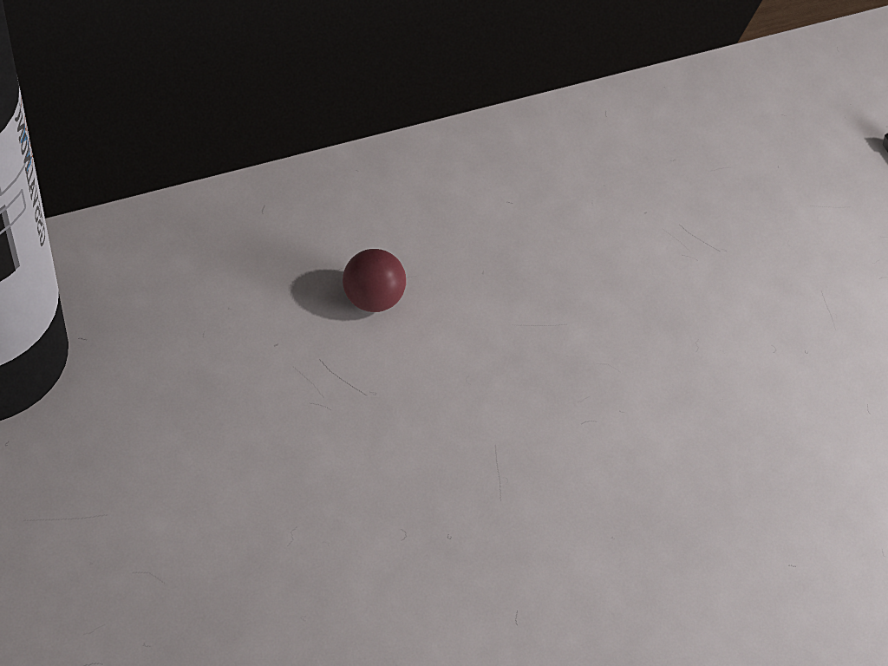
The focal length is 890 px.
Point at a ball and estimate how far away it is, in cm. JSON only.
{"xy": [374, 280], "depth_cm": 43.8}
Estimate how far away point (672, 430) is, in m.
0.46
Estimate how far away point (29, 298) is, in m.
0.34
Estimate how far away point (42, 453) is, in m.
0.38
